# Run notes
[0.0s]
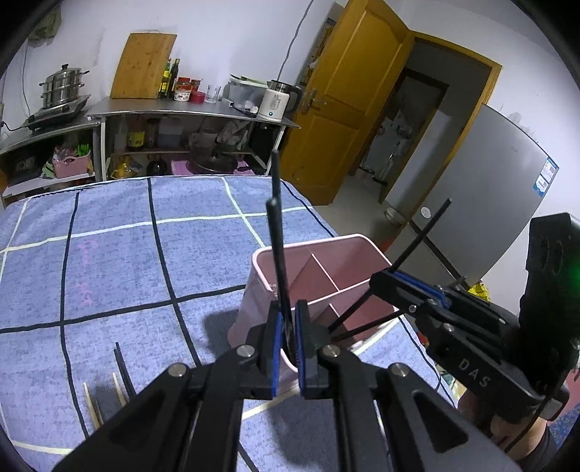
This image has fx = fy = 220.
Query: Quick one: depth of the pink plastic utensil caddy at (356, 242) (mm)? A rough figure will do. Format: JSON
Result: {"estimate_mm": 245}
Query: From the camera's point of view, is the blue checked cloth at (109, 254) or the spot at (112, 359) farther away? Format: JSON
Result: {"estimate": "blue checked cloth at (109, 254)"}
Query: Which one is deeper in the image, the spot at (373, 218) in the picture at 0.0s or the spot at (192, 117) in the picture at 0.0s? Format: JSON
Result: {"estimate": "spot at (373, 218) in the picture at 0.0s"}
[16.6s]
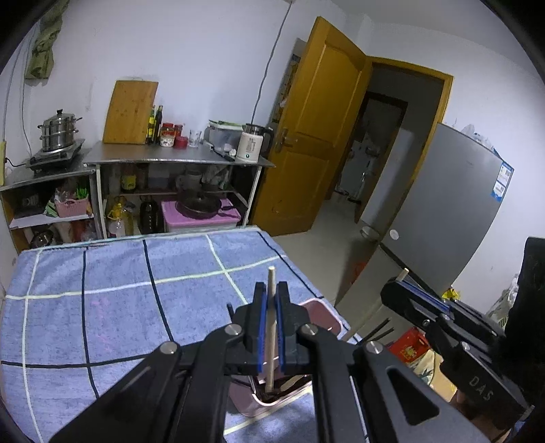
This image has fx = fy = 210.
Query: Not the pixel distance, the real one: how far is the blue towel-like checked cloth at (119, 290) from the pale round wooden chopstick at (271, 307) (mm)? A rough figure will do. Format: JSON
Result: {"estimate_mm": 370}
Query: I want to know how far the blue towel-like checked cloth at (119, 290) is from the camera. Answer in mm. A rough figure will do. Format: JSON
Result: {"estimate_mm": 326}
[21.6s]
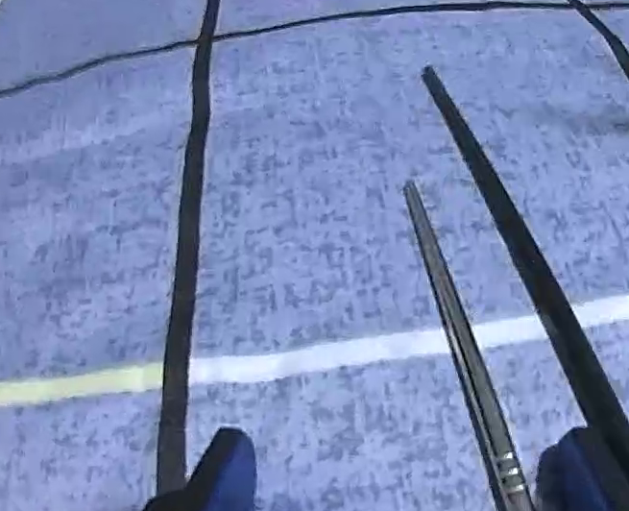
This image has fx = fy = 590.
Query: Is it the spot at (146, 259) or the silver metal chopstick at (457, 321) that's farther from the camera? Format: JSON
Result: {"estimate": "spot at (146, 259)"}
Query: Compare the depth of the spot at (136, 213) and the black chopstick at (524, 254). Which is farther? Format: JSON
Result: {"estimate": "spot at (136, 213)"}
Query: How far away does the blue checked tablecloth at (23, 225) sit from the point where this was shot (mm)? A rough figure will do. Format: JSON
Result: {"estimate_mm": 178}
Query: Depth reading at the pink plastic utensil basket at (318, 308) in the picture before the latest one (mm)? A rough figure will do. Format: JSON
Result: {"estimate_mm": 286}
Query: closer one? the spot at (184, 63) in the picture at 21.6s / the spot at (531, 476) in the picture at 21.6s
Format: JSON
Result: {"estimate": "spot at (531, 476) in the picture at 21.6s"}
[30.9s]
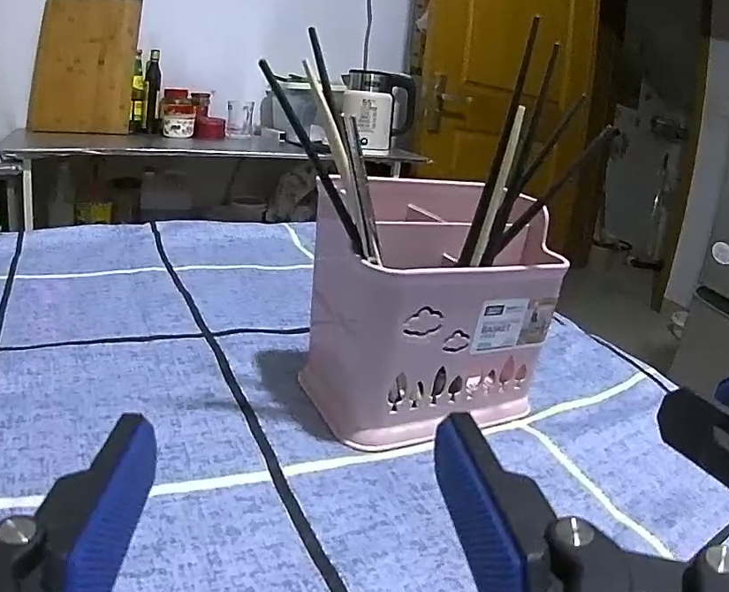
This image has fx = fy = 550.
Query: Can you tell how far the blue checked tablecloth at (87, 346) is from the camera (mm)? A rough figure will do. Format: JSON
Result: {"estimate_mm": 351}
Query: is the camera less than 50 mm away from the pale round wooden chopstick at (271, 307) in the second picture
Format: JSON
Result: {"estimate": false}
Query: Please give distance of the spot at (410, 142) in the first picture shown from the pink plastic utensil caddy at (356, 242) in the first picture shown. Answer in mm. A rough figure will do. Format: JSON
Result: {"estimate_mm": 3964}
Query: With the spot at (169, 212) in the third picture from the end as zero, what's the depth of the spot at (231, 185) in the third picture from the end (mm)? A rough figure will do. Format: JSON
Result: {"estimate_mm": 424}
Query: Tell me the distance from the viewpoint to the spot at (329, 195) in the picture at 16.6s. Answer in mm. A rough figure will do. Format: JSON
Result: {"estimate_mm": 3360}
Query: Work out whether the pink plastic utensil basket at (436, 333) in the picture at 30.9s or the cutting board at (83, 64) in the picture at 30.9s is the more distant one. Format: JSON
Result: {"estimate": "cutting board"}
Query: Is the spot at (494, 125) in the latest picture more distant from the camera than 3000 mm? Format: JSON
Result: {"estimate": false}
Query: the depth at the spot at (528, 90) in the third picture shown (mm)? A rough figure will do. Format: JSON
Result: {"estimate_mm": 193}
